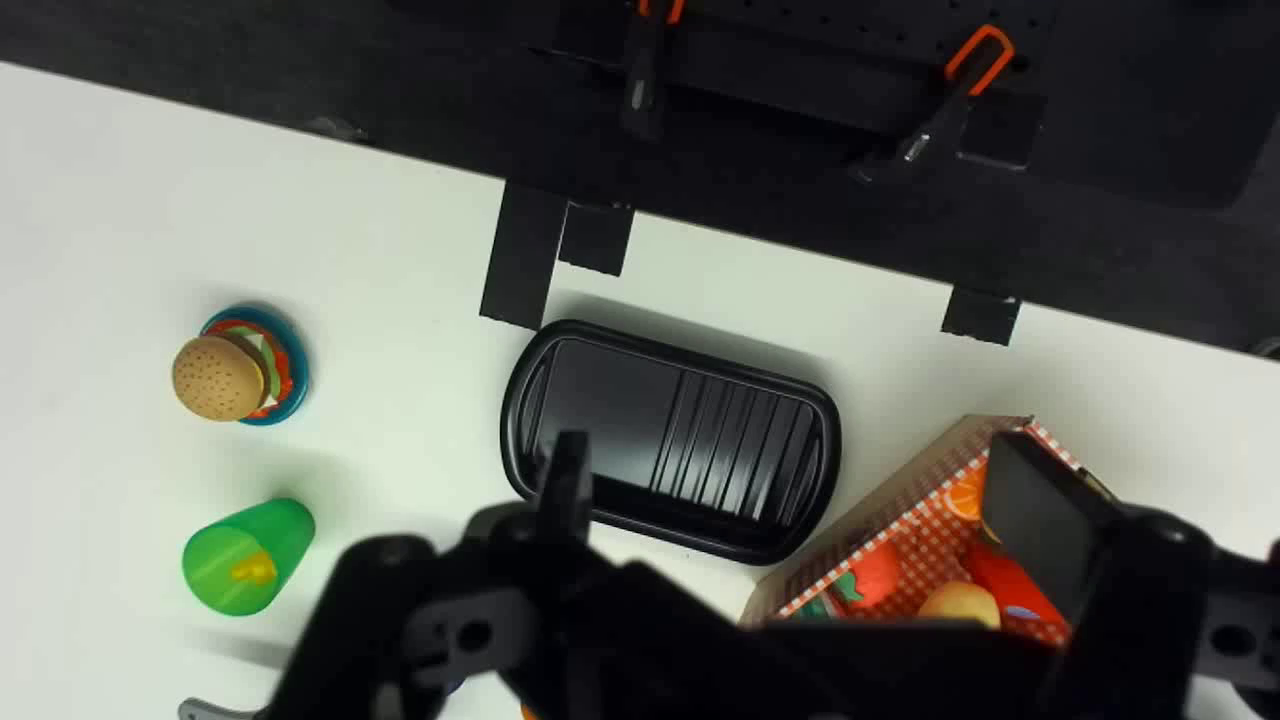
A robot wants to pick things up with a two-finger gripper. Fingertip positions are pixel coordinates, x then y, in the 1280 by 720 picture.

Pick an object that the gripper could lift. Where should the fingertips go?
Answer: [[220, 509], [294, 589]]

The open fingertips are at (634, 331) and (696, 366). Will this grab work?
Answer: No

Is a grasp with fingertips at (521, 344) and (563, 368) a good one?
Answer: Yes

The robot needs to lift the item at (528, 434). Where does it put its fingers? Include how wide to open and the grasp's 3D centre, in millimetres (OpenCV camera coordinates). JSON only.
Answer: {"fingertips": [[660, 383], [671, 313]], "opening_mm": 56, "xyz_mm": [18, -10, 566]}

